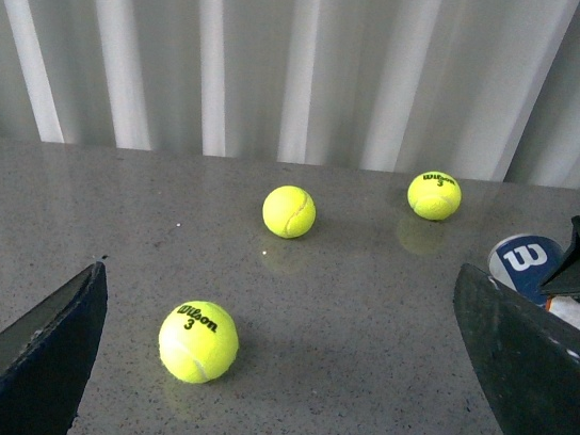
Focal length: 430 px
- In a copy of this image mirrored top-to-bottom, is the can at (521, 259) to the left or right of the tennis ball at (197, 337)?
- right
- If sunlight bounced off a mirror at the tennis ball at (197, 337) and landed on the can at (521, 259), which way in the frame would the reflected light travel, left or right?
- right
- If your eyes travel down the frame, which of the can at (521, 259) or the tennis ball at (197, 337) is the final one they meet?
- the tennis ball
